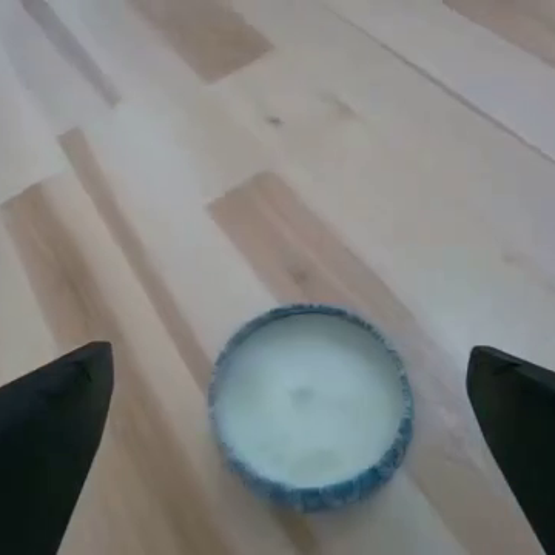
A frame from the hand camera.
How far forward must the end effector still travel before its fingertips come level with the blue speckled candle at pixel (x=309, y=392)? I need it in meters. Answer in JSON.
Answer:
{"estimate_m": 0.041}
